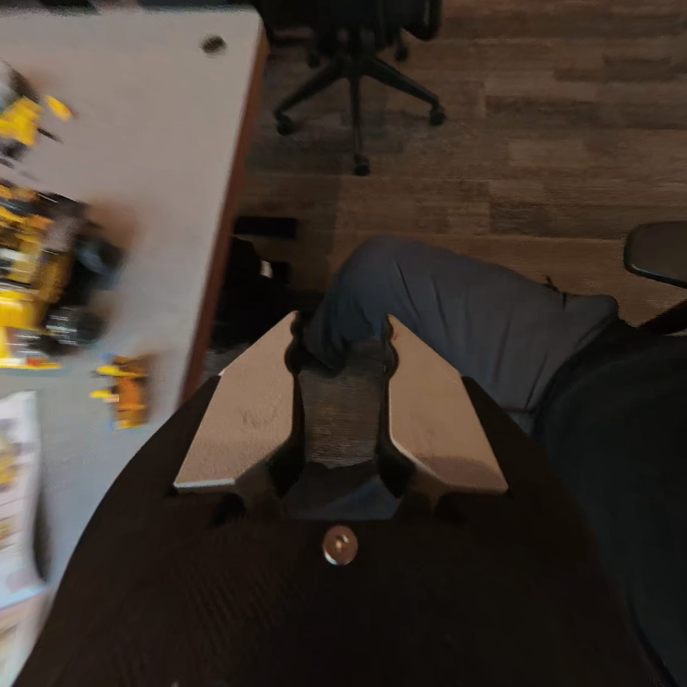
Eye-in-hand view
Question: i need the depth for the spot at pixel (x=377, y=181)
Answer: 114.9 cm

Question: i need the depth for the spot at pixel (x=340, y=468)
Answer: 44.1 cm

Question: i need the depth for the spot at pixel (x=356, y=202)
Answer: 113.2 cm

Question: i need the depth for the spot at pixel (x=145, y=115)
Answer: 38.7 cm

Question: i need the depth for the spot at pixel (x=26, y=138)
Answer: 37.8 cm

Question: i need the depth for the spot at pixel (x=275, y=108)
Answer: 114.8 cm

